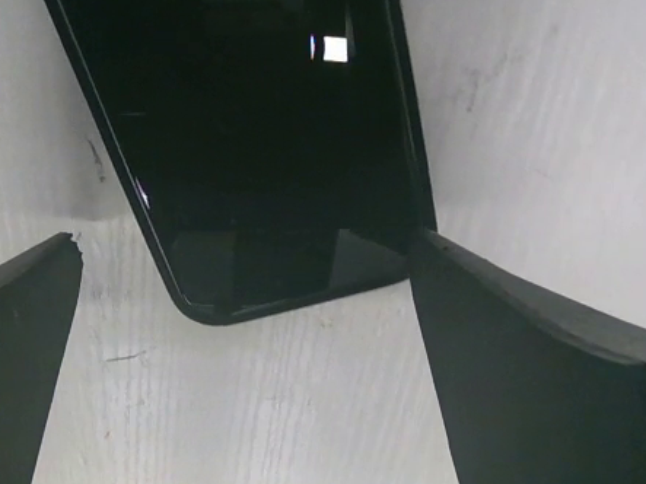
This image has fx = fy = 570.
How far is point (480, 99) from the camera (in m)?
0.15
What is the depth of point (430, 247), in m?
0.13
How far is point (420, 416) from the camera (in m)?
0.20
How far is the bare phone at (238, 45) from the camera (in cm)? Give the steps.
Real size ≈ 7.8 cm
Endpoints: (78, 76), (391, 17)
Size in pixels = sqrt((391 - 78)^2 + (76 - 17)^2) = 319 px
Distance = focal length * real size / size in pixels = 570 * 7.8 / 319 = 13.9 cm
